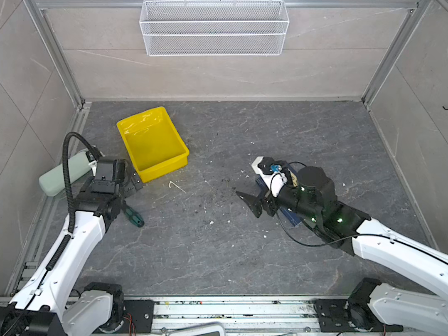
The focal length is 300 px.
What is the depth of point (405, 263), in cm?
49.3
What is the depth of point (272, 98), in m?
1.264
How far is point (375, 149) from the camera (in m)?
1.092
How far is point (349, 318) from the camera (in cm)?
73.1
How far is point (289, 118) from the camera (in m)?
1.180
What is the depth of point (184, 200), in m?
0.955
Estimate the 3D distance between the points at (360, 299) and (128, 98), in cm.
102.8
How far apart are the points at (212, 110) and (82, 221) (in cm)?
74.5
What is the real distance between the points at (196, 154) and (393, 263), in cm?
67.3
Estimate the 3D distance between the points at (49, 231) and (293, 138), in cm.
85.4
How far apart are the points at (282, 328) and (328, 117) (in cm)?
74.6
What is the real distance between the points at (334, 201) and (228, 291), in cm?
38.6
